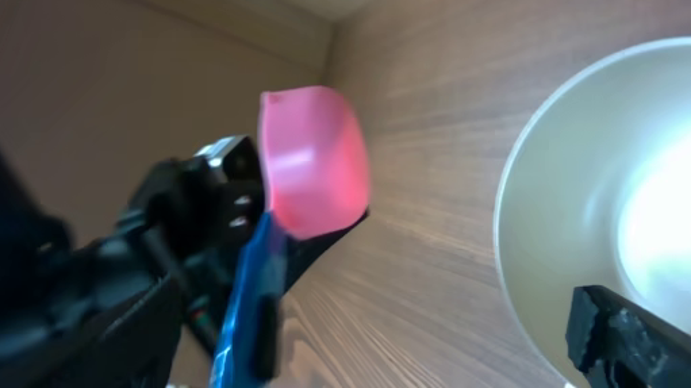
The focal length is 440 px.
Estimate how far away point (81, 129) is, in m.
0.727
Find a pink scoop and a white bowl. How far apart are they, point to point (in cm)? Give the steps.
Pink scoop: pixel (313, 146), depth: about 18.5 cm
White bowl: pixel (659, 191), depth: about 25.1 cm
Difference across the image: about 19.1 cm
Depth difference = 25.1 - 18.5 = 6.6 cm
Total distance = sqrt(difference across the image^2 + depth difference^2) = sqrt(19.1^2 + 6.6^2) = 20.2 cm
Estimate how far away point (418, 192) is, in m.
0.526
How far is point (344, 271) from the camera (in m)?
0.638
